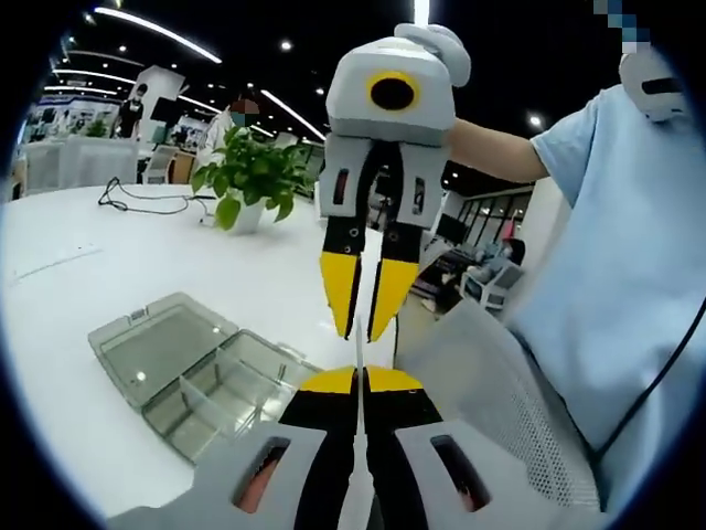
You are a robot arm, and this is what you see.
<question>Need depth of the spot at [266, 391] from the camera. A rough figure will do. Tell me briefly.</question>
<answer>The depth of the spot at [266, 391] is 21 cm.</answer>
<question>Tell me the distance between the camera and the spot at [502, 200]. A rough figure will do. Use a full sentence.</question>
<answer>From the lens, the spot at [502, 200] is about 423 cm away.</answer>
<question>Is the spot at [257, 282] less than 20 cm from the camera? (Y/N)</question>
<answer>N</answer>
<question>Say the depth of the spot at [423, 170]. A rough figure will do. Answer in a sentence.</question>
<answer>The distance from the camera to the spot at [423, 170] comes out to 13 cm.</answer>
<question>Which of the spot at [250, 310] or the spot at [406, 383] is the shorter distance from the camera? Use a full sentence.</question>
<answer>Comparing how far the spot at [250, 310] and the spot at [406, 383] are from the camera, the nearer is the spot at [406, 383].</answer>
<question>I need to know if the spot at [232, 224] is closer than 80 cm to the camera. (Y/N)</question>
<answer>Y</answer>
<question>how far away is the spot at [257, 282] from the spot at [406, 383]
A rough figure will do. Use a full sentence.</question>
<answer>The Euclidean distance from the spot at [406, 383] to the spot at [257, 282] measures 41 cm.</answer>
